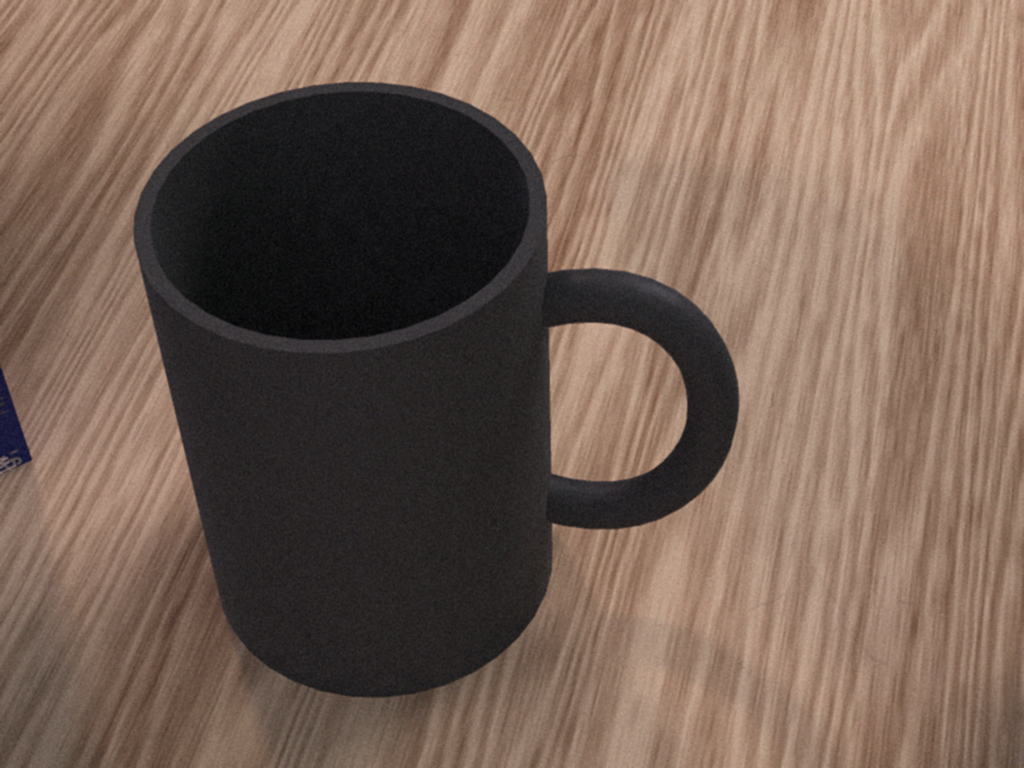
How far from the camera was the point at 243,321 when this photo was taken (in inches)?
14.39

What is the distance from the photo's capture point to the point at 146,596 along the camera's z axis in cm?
38.2

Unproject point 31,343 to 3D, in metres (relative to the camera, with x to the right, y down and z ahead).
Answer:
(-0.118, -0.010, 0.437)

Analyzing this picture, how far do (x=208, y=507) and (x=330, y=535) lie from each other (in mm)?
31

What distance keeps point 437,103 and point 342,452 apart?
0.237 feet

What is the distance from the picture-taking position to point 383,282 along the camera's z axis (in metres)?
0.38

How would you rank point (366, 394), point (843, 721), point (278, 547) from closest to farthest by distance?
point (366, 394) → point (278, 547) → point (843, 721)

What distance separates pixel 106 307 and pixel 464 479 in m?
0.16

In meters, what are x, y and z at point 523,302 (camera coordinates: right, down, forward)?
(0.002, -0.014, 0.308)

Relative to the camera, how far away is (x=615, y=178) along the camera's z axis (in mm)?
474

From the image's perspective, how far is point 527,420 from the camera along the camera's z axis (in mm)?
330

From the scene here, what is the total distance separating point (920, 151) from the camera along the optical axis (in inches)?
18.84

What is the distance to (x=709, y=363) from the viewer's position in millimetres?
325

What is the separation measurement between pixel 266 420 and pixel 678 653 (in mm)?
111

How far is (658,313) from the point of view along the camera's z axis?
31.8cm

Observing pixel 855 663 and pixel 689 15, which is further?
pixel 689 15

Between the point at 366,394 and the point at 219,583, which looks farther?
the point at 219,583

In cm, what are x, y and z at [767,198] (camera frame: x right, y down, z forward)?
(6.7, -4.9, 46.7)

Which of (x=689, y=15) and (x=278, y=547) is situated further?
(x=689, y=15)

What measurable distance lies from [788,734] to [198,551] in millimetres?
133

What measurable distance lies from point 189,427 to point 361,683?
6.8 cm

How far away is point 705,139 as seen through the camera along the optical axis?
485 mm

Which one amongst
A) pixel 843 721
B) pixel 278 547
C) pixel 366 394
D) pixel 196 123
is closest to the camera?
pixel 366 394
